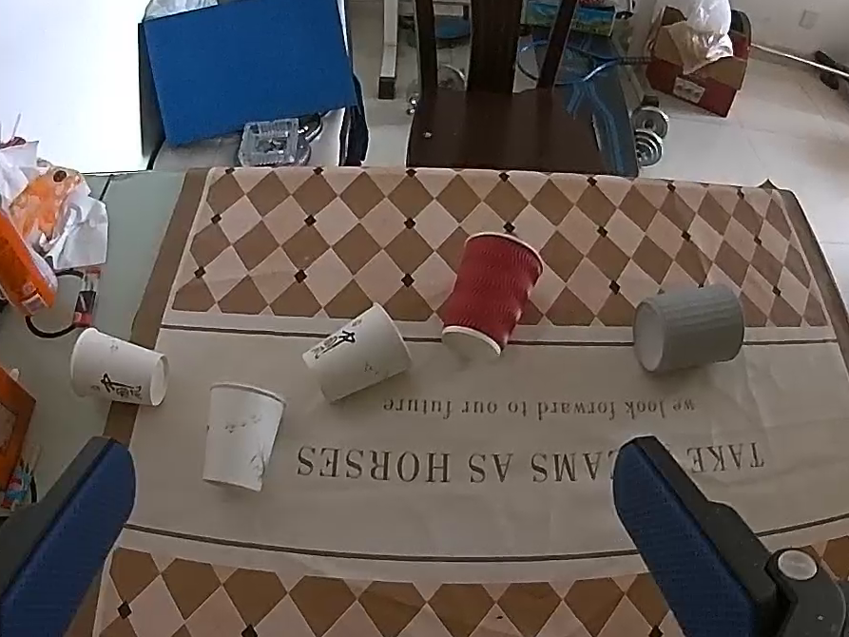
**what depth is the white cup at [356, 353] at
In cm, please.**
approximately 54.2 centimeters

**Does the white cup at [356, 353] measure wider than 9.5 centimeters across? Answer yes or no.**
no

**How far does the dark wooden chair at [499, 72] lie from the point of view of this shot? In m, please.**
approximately 1.370 meters

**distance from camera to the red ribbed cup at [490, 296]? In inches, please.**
approximately 22.3 inches

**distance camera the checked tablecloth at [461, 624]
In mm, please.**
approximately 439 millimeters

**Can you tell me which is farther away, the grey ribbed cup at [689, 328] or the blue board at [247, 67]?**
the blue board

